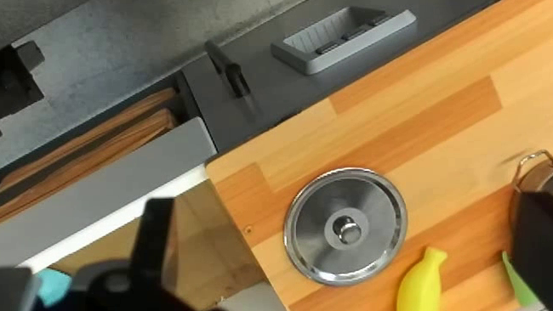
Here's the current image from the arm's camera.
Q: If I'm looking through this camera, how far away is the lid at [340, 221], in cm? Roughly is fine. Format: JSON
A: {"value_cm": 46}
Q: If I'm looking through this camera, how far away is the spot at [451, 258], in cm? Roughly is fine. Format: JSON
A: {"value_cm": 50}
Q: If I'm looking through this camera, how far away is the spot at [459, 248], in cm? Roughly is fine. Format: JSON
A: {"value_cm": 50}
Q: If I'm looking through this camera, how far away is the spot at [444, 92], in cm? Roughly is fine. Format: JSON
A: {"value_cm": 46}
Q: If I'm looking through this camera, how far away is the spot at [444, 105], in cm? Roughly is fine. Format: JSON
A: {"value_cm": 46}
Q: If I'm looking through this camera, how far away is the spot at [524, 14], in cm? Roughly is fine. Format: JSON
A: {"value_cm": 45}
